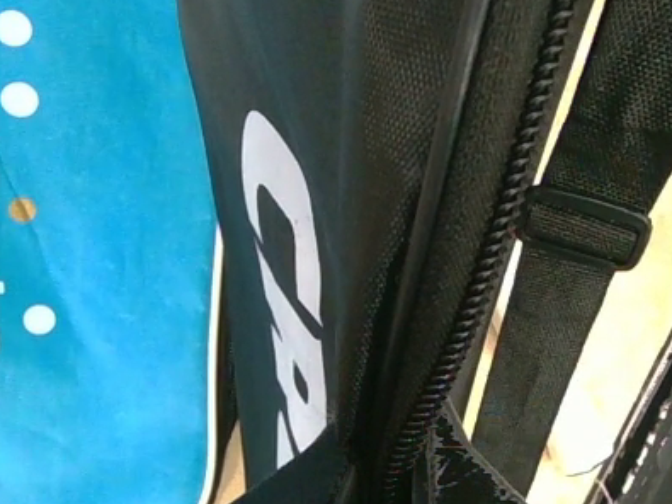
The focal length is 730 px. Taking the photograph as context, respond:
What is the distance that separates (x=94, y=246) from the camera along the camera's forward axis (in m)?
0.281

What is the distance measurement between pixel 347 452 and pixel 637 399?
12.04 inches

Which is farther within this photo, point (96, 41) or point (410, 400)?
point (96, 41)

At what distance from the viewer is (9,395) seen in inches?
10.70

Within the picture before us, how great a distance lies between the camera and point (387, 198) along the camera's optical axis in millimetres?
98

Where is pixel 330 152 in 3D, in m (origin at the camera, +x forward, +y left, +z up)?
(0.121, 0.000, 0.016)

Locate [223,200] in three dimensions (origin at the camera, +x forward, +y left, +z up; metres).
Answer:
(0.264, 0.038, 0.018)

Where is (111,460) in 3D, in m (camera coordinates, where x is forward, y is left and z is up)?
(0.281, 0.081, -0.077)

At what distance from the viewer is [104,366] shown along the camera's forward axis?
0.282 m

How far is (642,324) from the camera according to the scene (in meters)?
0.362

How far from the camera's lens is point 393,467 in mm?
96

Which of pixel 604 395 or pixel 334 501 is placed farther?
pixel 604 395

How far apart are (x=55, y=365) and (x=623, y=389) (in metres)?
0.263

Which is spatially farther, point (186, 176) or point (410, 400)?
point (186, 176)

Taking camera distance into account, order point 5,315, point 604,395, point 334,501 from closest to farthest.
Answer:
point 334,501 < point 5,315 < point 604,395

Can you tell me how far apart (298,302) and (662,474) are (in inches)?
11.44

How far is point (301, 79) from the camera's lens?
13.5 centimetres

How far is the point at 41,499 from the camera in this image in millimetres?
273

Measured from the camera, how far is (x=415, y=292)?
0.304 feet

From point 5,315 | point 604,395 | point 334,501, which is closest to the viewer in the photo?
point 334,501

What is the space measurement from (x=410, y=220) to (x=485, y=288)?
0.042 feet

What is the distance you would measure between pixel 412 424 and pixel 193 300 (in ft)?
0.666

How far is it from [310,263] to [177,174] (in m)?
0.157
